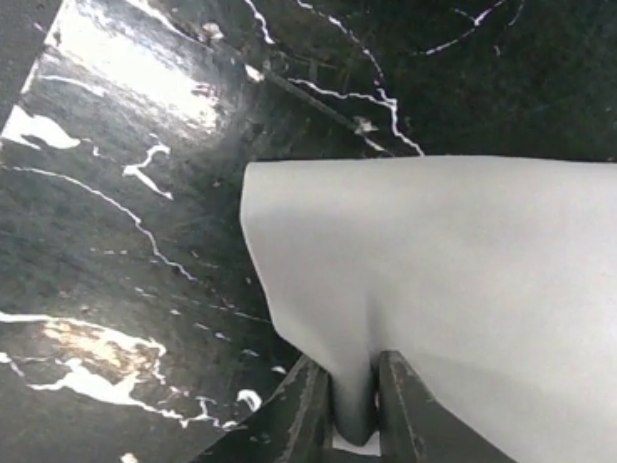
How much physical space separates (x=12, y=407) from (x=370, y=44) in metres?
0.112

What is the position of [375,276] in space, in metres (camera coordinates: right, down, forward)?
(0.015, 0.010, 0.145)

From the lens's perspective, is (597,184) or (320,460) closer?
(320,460)

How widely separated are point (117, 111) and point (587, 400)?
0.414 feet

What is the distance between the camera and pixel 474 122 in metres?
0.141

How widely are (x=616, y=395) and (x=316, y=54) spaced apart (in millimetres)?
107

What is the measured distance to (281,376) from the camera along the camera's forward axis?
0.152 m

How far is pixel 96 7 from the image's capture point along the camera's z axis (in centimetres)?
13.2

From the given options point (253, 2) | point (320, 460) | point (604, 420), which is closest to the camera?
point (320, 460)

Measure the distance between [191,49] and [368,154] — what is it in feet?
0.137

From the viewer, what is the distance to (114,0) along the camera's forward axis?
0.434ft

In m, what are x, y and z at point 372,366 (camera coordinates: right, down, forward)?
(0.015, 0.031, 0.148)

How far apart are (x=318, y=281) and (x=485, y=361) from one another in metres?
0.044

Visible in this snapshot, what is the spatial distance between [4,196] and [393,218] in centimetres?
8.1

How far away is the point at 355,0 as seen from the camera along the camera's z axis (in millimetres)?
134

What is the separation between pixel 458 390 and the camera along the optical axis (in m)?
0.152

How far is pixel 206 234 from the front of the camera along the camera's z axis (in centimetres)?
14.4

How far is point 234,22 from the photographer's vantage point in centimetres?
13.4

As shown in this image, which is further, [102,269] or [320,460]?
[102,269]

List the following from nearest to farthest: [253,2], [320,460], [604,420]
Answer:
[320,460]
[253,2]
[604,420]

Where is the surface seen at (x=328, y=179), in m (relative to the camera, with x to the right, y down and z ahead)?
(0.004, -0.011, 0.140)

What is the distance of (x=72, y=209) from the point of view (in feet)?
0.462

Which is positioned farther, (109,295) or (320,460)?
(109,295)
